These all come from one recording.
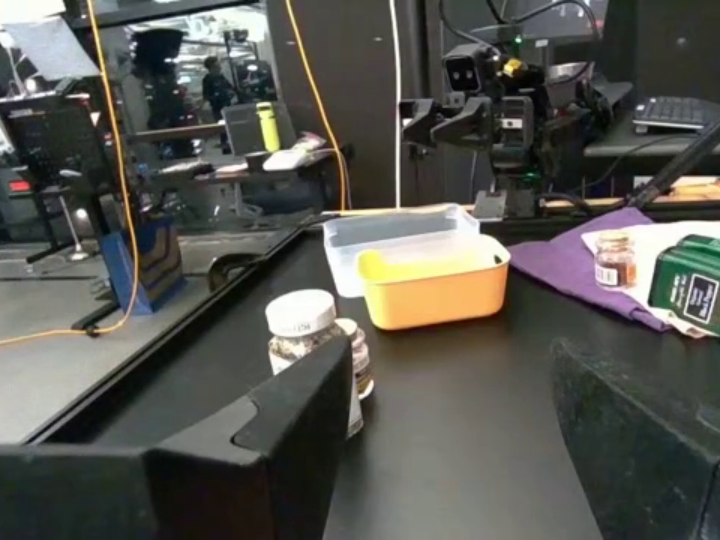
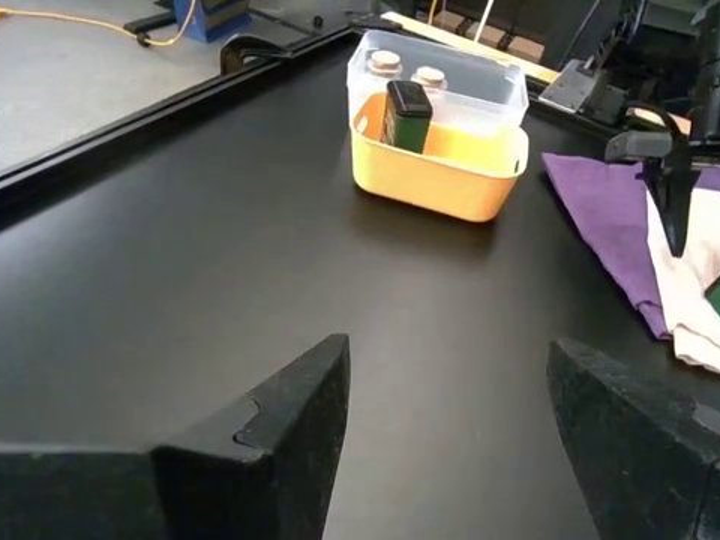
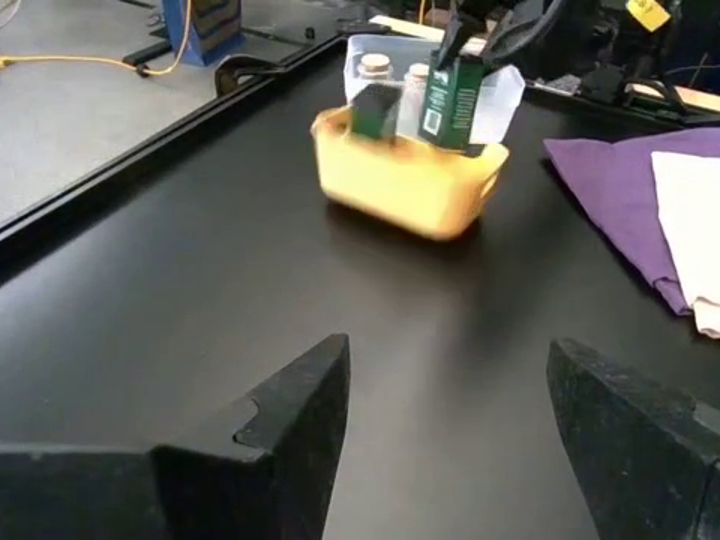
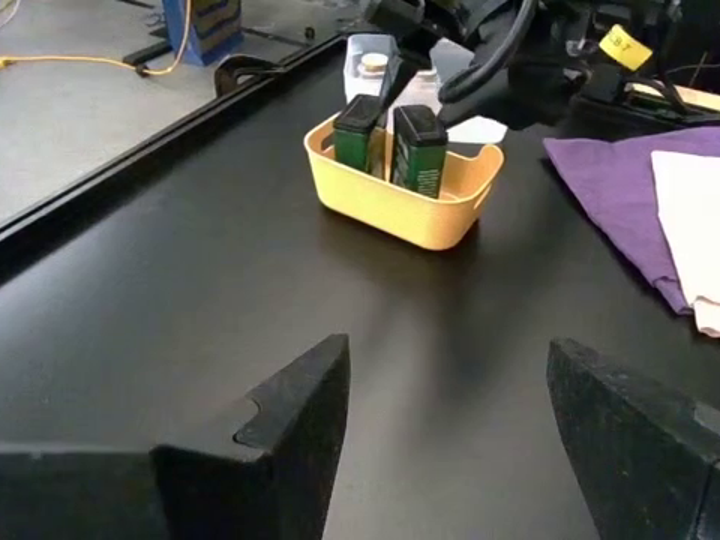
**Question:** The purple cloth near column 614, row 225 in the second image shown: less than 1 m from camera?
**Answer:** Yes.

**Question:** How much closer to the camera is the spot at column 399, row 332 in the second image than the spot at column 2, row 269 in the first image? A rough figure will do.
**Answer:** 3.7 m.

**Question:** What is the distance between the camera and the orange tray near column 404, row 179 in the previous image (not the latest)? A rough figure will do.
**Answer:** 0.4 m.

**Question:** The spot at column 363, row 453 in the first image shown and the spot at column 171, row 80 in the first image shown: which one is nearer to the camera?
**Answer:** The spot at column 363, row 453 in the first image shown.

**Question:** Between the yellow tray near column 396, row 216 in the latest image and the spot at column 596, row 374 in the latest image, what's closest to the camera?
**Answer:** The spot at column 596, row 374 in the latest image.

